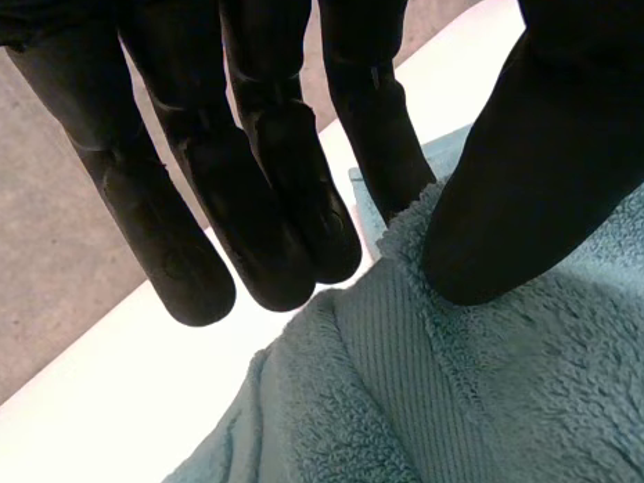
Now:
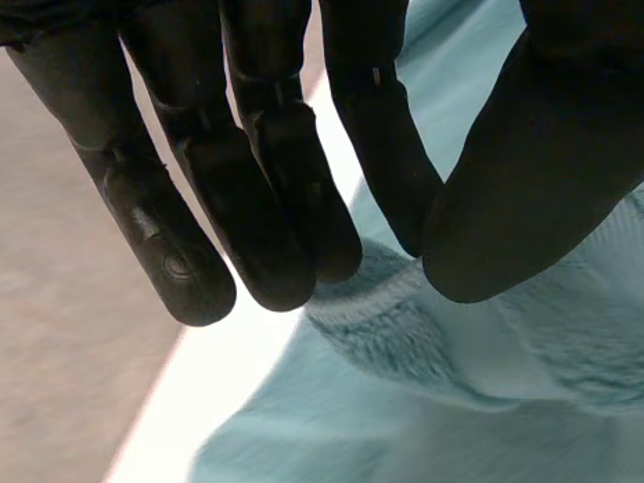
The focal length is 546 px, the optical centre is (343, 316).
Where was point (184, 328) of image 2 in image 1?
[137, 286]
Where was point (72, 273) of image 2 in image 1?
[38, 188]
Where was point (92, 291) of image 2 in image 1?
[52, 214]
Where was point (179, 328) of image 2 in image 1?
[131, 284]
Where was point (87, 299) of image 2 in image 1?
[44, 221]
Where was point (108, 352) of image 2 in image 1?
[46, 283]
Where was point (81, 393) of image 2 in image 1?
out of view
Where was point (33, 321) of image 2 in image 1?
out of view
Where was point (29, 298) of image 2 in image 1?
out of view
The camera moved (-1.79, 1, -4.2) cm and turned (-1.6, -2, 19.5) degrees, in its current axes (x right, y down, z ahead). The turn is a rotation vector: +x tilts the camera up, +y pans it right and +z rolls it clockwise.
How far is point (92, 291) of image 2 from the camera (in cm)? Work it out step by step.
In image 1: (52, 214)
Lens distortion: small
Corrected for the turn = (52, 214) rotated by (1.6, 2, -19.5) degrees = (55, 299)
Shift in x = 55 - 92 = -37 px
Pixels from centre = 55 - 343 = -288 px
Depth = (focal length * move right - pixels from centre * move ahead) / shift = (546 * (-1.79) - (-288) * (-4.2)) / (-37) = (-977.34 - 1209.6) / (-37) = -2186.94 / (-37) = 59.1 cm
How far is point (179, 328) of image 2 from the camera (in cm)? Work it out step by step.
In image 1: (131, 284)
Lens distortion: small
Corrected for the turn = (131, 284) rotated by (1.6, 2, -19.5) degrees = (151, 338)
Shift in x = 151 - 179 = -28 px
Pixels from centre = 151 - 343 = -192 px
Depth = (focal length * move right - pixels from centre * move ahead) / shift = (546 * (-1.79) - (-192) * (-4.2)) / (-28) = (-977.34 - 806.4) / (-28) = -1783.74 / (-28) = 63.7 cm
